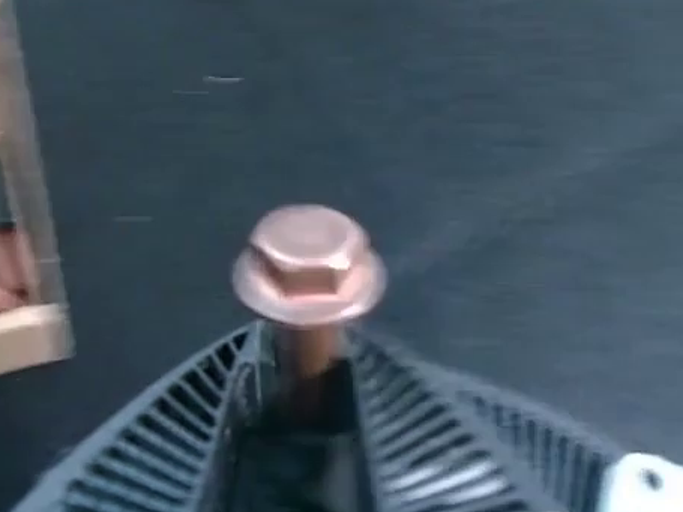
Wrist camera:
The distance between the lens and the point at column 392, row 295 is 27.9 centimeters.
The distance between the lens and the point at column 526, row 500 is 8.6 centimeters.
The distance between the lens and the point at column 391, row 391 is 10.8 centimeters.
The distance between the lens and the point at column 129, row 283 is 26.8 centimeters.
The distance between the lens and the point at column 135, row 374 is 25.1 centimeters.
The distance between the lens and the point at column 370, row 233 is 29.2 centimeters.
